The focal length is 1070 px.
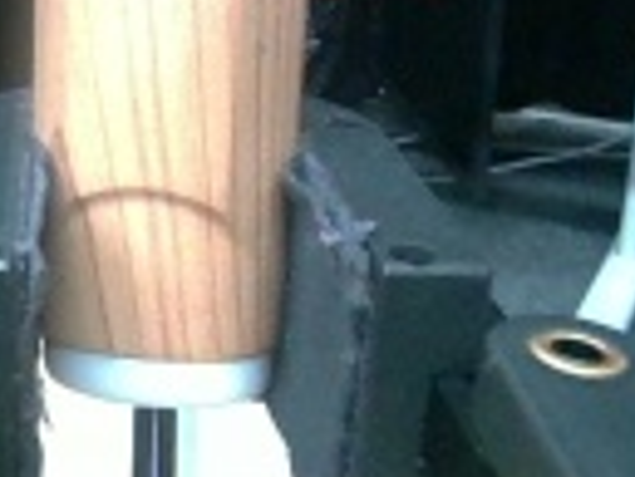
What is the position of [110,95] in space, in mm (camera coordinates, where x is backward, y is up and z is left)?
(-88, 12, 17)

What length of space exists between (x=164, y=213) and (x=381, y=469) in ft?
0.086

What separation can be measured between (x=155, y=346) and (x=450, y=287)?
0.027 metres

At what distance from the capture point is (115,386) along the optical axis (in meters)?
0.094

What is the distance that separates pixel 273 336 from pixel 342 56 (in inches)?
84.03

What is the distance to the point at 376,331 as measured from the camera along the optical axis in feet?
0.263

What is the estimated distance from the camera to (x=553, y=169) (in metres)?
2.128

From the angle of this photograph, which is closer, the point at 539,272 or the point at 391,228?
the point at 391,228

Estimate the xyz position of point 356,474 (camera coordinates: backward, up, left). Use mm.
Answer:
(-84, -17, -2)

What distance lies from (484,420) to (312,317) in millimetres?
17

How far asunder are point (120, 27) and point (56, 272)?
0.88 inches

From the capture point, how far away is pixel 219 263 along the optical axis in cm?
9.3

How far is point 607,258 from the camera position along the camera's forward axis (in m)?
1.838

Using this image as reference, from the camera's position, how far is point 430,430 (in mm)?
83

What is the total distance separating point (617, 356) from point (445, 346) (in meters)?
0.011

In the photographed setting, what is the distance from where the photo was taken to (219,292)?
94mm

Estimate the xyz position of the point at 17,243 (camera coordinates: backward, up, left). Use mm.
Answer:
(-75, -1, 21)

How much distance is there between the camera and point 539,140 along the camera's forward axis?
2.156 metres

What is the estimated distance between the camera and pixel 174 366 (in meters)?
0.094

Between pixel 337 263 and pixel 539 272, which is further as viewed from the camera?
pixel 539 272
